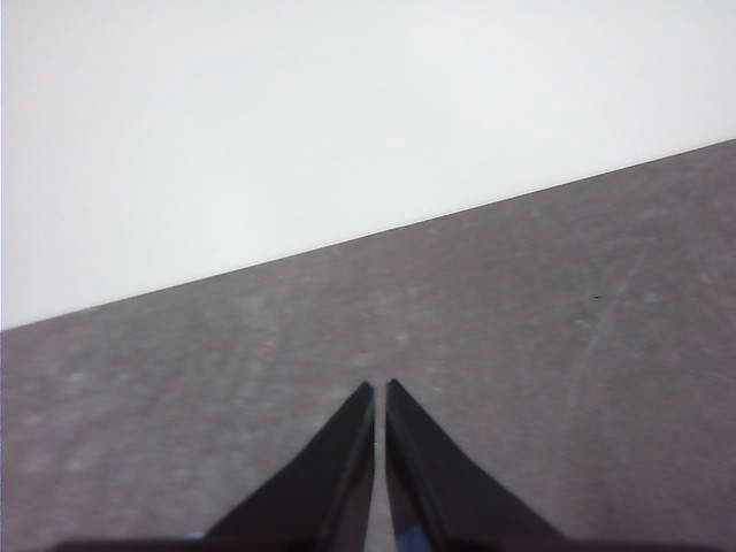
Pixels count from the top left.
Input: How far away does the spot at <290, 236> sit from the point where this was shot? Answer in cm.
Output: 77.9 centimetres.
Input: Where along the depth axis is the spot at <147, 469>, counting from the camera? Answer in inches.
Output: 17.6 inches.
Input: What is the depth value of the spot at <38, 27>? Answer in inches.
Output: 25.1 inches.
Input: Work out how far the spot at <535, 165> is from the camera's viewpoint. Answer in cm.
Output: 72.7 centimetres.
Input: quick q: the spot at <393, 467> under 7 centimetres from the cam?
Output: No.
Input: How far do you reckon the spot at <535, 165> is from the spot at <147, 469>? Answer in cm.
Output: 59.7 centimetres.
